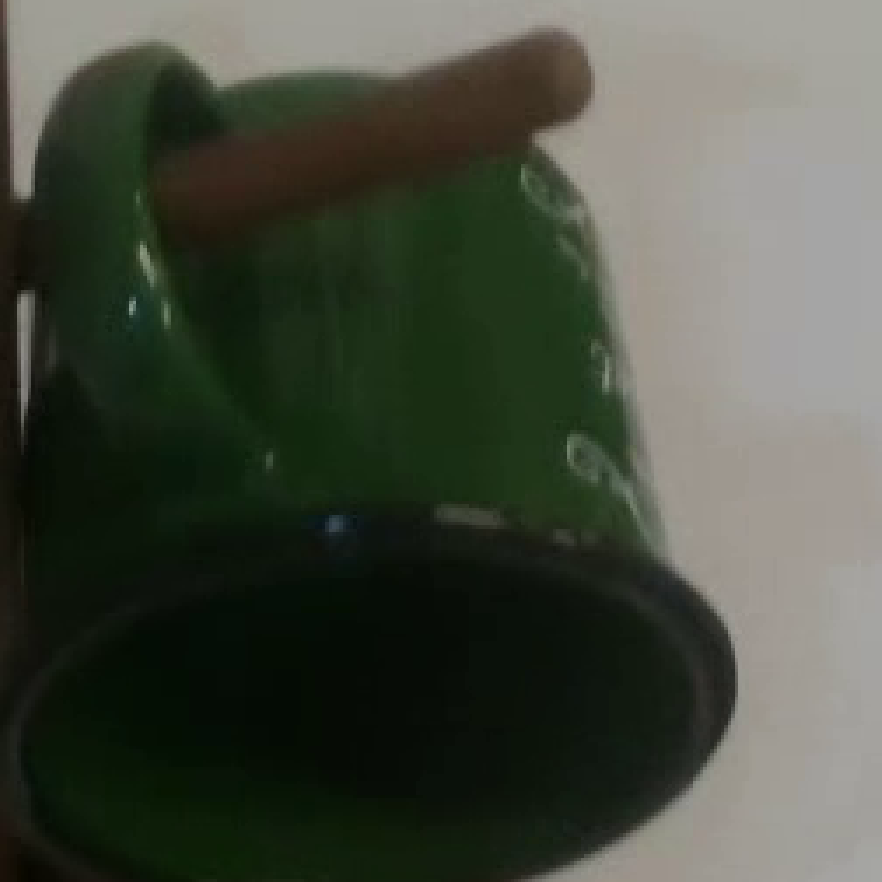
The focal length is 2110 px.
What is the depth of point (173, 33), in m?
0.549
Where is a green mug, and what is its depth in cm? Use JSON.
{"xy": [369, 642], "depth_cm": 28.8}
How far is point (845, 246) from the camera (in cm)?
55.7
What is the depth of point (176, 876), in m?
0.271
